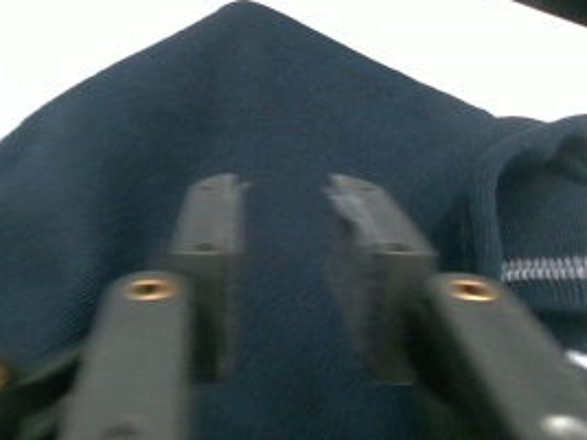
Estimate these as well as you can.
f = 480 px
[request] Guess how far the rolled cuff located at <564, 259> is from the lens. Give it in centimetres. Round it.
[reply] The z-distance from the camera to the rolled cuff located at <564, 259> is 19 centimetres.
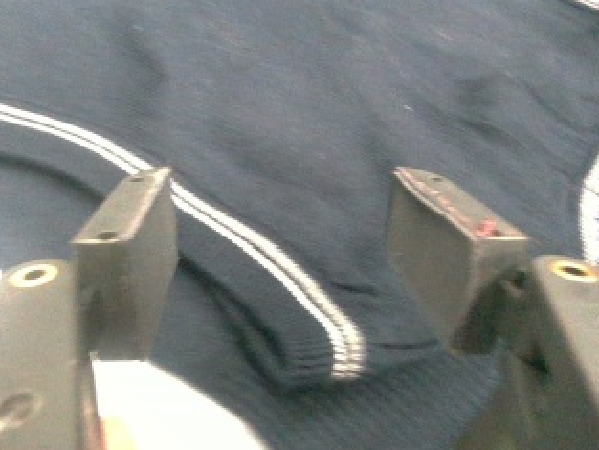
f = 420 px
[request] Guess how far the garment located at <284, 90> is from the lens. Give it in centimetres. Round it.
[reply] The z-distance from the camera to the garment located at <284, 90> is 21 centimetres.
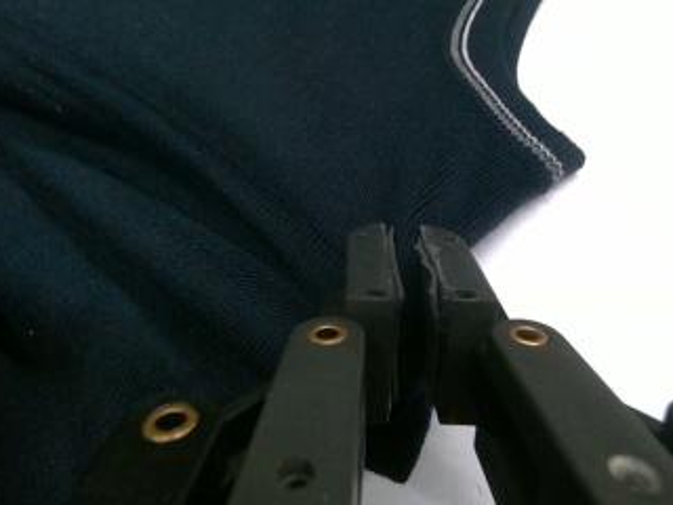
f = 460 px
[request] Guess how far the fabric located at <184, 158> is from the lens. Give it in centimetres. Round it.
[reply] The z-distance from the camera to the fabric located at <184, 158> is 17 centimetres.
